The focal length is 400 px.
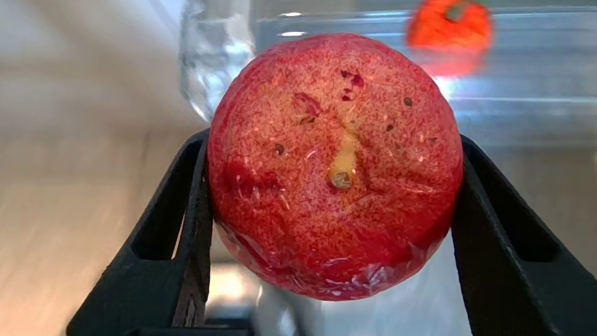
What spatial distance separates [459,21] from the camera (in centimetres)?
35.0

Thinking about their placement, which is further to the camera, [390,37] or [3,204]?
[3,204]

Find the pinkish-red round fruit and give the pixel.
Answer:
(336, 165)

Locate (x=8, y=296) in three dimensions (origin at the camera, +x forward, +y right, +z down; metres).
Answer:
(1.253, -0.892, 0.394)

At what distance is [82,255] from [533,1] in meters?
1.318

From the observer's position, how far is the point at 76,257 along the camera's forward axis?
125.8cm

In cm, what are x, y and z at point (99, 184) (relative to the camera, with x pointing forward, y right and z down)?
(131.1, -64.4, 5.3)

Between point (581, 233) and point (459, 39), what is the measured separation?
103.1cm

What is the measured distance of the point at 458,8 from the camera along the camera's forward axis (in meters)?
0.351

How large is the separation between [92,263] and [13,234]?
0.983ft

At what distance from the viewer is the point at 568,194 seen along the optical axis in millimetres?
1140

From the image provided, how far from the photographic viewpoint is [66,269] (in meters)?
1.254

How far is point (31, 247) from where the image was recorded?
1.284 metres

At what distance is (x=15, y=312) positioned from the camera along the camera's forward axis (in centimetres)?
123.9

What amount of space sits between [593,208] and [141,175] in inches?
52.67

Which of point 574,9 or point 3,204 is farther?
point 3,204

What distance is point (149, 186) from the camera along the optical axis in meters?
1.282
